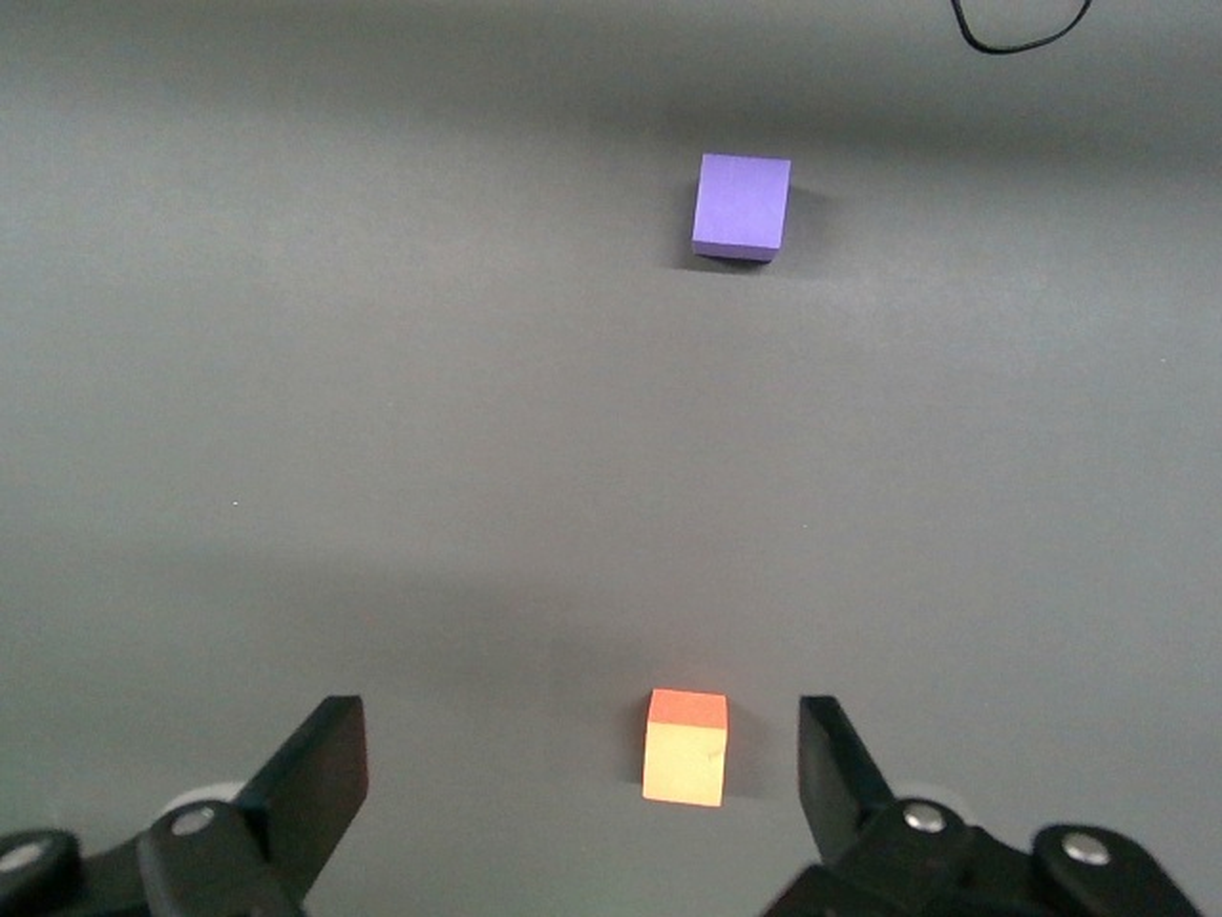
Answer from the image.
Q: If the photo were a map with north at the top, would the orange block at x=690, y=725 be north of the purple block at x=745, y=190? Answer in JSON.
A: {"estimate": "no"}
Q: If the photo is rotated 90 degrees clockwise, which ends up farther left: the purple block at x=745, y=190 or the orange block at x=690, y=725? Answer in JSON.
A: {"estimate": "the orange block"}
